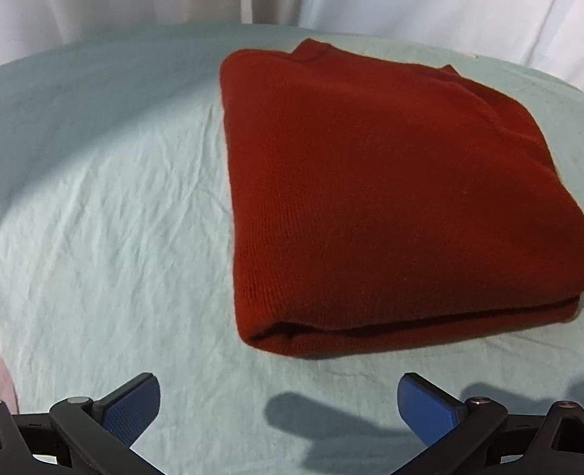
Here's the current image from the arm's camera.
farther one between the surface at column 468, row 17 and the surface at column 336, row 346 = surface at column 468, row 17
the surface at column 545, row 322 → the surface at column 82, row 118 length (millimetres) = 395
lens-to-surface at column 252, row 65 distance (millimetres) = 280
depth difference (the surface at column 392, row 6 farther than the surface at column 434, row 414) (millimetres) = 338
measured depth of the surface at column 545, row 322 (millimetres) = 215
the surface at column 82, row 118 depth from viewpoint (millimetres) = 315
